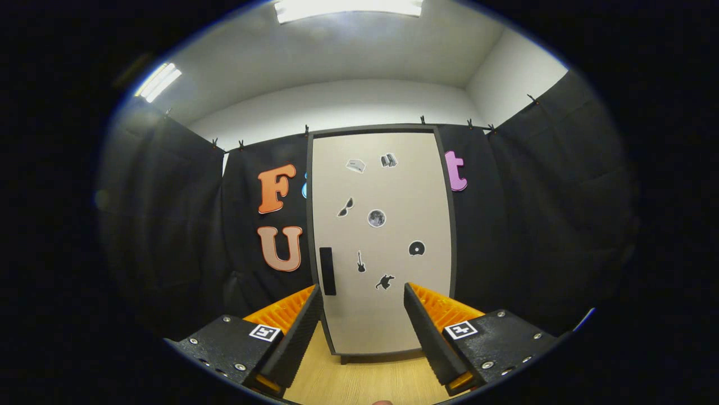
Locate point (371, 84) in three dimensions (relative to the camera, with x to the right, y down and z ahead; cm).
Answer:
(7.4, -161.4, 161.1)

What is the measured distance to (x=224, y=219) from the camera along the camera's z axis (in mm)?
924

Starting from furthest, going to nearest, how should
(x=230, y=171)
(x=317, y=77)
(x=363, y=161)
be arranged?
(x=317, y=77), (x=230, y=171), (x=363, y=161)

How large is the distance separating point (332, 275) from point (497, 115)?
2117mm

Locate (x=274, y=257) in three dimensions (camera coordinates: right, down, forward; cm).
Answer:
(-52.2, 31.3, 93.8)

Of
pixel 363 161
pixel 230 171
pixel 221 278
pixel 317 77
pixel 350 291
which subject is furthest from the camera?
pixel 317 77

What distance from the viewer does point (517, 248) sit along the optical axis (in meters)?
0.852

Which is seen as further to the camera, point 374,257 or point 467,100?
point 467,100

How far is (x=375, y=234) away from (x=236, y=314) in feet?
3.556

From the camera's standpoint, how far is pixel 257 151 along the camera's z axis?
1072 mm

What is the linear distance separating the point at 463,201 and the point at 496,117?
1315mm

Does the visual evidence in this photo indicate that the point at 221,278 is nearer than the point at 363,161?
No

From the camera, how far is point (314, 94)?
1.557 metres

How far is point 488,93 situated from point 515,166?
49.91 inches

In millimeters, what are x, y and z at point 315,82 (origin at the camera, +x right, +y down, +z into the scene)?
(-591, -1741, 1623)

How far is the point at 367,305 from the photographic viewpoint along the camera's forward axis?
42.8 centimetres

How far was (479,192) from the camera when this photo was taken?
102.3 centimetres

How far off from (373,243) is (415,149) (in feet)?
1.062

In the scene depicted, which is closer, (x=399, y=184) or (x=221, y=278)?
(x=399, y=184)

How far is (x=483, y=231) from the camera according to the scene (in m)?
0.982

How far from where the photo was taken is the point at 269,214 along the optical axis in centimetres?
98.3

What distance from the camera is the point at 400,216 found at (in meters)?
0.464

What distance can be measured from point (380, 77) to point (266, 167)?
1820 millimetres
